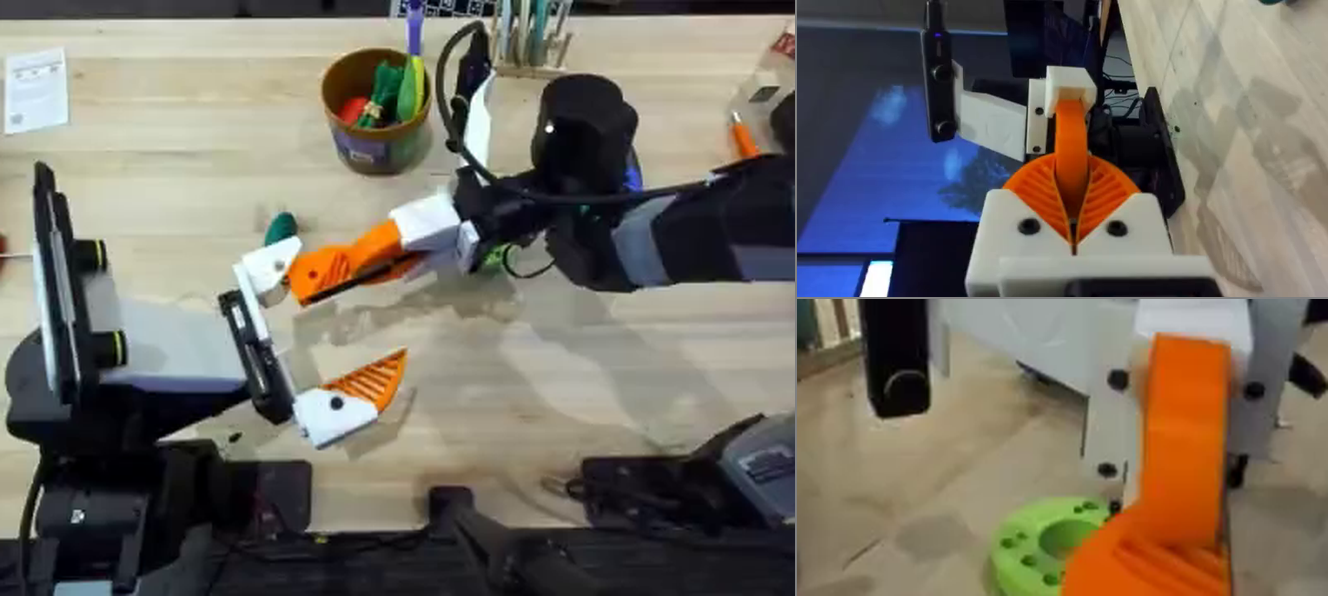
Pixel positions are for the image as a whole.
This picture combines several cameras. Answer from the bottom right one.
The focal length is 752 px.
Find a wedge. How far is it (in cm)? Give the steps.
Position in the image: (1170, 580)
Edge pixels: (1070, 556), (1227, 551)
Apparent span = sqrt((1227 - 1070)**2 + (556 - 551)**2) = 157 px
Real span ~ 3.8 cm
Depth = focal length * real span / apparent span = 752 * 3.8 / 157 = 18.2 cm
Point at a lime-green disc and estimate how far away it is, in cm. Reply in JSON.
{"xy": [1045, 547], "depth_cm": 42.5}
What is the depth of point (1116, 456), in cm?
27.6
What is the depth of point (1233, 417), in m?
0.262
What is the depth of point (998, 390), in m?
0.593
